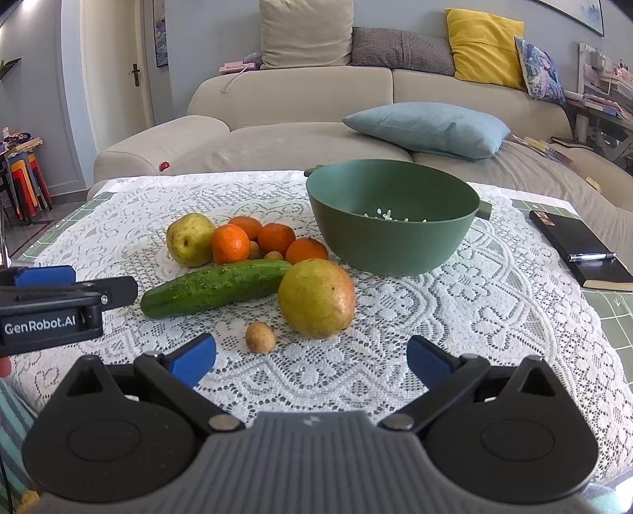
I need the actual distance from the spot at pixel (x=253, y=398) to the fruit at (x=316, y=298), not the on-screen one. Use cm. The estimated distance from the fruit at (x=316, y=298) to the spot at pixel (x=253, y=398) is 9.1 centimetres.
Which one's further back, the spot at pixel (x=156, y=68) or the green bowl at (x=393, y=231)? Seen from the camera, of the spot at pixel (x=156, y=68) and the green bowl at (x=393, y=231) the further one is the spot at pixel (x=156, y=68).
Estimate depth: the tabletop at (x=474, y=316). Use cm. Measured from the camera, the tabletop at (x=474, y=316) is 25.8 centimetres away.
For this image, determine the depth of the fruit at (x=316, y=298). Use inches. In camera coordinates, the fruit at (x=316, y=298) has a depth of 8.7 inches.
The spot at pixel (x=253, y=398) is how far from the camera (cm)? The spot at pixel (x=253, y=398) appears at a camera distance of 20.5 centimetres.
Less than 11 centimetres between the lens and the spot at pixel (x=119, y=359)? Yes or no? no
